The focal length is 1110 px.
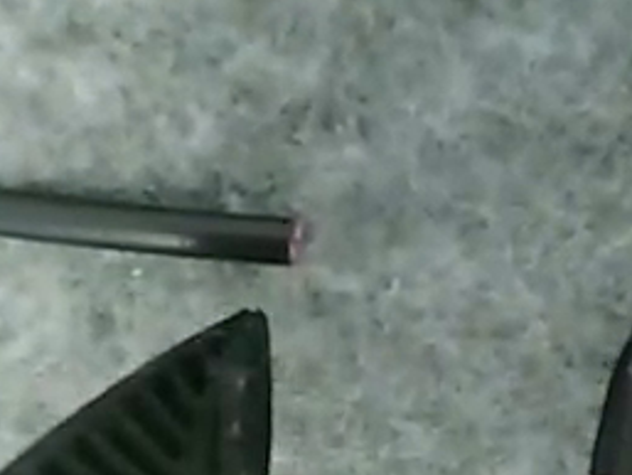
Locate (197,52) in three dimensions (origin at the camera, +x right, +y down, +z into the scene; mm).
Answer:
(-12, -19, 114)

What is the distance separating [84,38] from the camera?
0.114 metres

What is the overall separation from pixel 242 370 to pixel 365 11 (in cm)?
3.8

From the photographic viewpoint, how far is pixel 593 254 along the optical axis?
121mm

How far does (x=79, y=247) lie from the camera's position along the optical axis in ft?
0.407

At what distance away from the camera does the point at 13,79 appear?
116 millimetres

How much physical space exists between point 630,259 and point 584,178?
11 mm

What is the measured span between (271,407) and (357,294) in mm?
16

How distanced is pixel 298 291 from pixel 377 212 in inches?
0.52

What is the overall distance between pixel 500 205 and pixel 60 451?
0.051 m

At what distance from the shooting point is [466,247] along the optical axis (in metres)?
0.121

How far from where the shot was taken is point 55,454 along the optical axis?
4.03 inches

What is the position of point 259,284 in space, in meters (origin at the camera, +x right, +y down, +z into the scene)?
(-0.006, 0.005, 0.125)

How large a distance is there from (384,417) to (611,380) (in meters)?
0.027

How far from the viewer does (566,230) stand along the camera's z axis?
0.393 ft

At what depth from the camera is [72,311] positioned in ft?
0.419

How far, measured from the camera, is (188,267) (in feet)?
0.409

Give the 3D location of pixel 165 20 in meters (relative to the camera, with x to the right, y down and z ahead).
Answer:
(-0.015, -0.022, 0.113)
